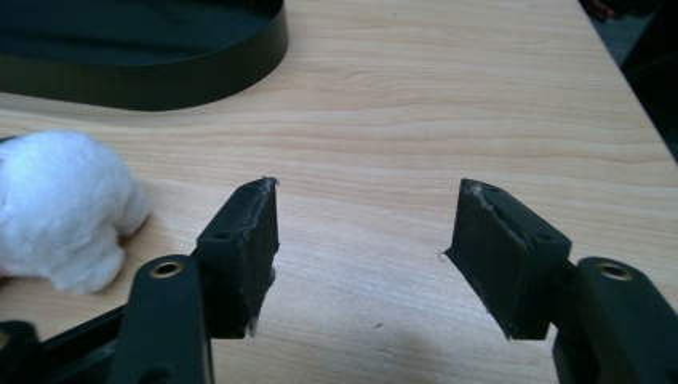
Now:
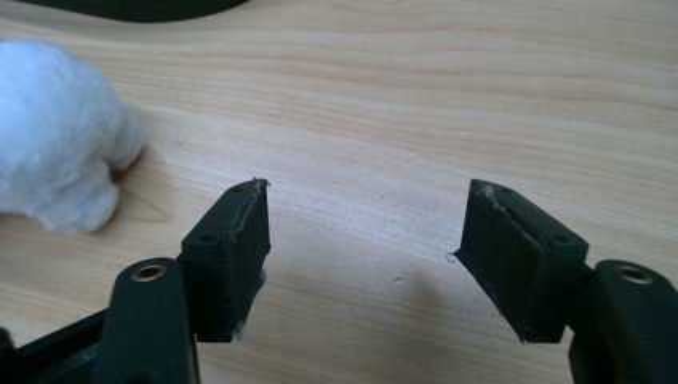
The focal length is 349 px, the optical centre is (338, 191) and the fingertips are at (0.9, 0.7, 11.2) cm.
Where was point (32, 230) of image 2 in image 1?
[42, 293]
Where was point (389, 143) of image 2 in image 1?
[368, 202]
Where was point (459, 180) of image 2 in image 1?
[432, 231]
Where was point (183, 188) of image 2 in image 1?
[182, 249]
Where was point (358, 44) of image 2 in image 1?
[339, 119]
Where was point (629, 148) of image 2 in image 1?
[586, 196]
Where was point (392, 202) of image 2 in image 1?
[372, 254]
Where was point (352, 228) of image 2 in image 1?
[335, 279]
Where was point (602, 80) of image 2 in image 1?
[555, 139]
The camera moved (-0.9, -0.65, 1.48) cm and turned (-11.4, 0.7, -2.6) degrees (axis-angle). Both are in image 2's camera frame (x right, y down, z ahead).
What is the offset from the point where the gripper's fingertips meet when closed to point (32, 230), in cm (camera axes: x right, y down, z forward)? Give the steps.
Match in image 1: (42, 293)
Lens distortion: small
Without the rotation = (42, 293) rotated by (11.4, -0.7, 2.6) degrees = (42, 208)
Disparity in y = 208 − 230 = -22 px
Pixels from centre = 208 − 191 = 17 px
Depth = (focal length × move down − pixels from centre × move ahead) / disparity = (349 × (-0.65) − 17 × 1.48) / (-22) = (-226.85 − 25.16) / (-22) = -252.01 / (-22) = 11.5 cm
Right of the camera = (x − centre x) × depth / focal length = (32 − 338) × 11.5 / 349 = -10.1 cm
Down from the camera = (y − centre y) × depth / focal length = (230 − 191) × 11.5 / 349 = 1.3 cm
Offset = (right, down, depth) − fingertips = (-10.1, 1.3, 11.5) − (0.9, 0.7, 11.2) = (-11.0, 0.6, 0.3) cm
Between the fingers? no
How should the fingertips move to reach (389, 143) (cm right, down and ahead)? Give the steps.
Match in image 1: (368, 202)
Lens distortion: small
Without the rotation = (368, 202) rotated by (11.4, -0.7, 2.6) degrees = (365, 133)
Disparity in x = 365 − 389 = -24 px
Pixels from centre = 365 − 338 = 27 px
Depth = (focal length × move right − pixels from centre × move ahead) / disparity = (349 × (-0.9) − 27 × 1.48) / (-24) = (-314.1 − 39.96) / (-24) = -354.06 / (-24) = 14.8 cm
Right of the camera = (x − centre x) × depth / focal length = (389 − 338) × 14.8 / 349 = 2.2 cm
Down from the camera = (y − centre y) × depth / focal length = (143 − 191) × 14.8 / 349 = -2.0 cm
Offset = (right, down, depth) − fingertips = (2.2, -2.0, 14.8) − (0.9, 0.7, 11.2) = (1.3, -2.7, 3.6) cm
Between the fingers? no
